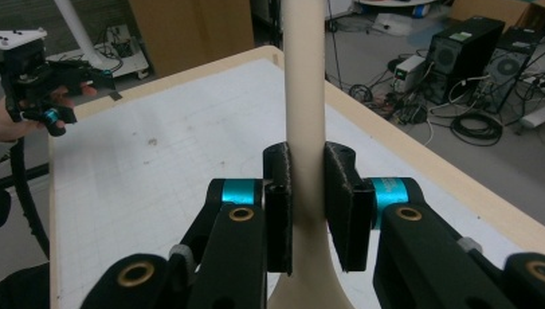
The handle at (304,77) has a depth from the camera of ten centimetres.
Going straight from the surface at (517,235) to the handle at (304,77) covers forty-two centimetres.
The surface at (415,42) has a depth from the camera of two hundred twenty-three centimetres.
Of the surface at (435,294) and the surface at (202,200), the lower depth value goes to the surface at (435,294).
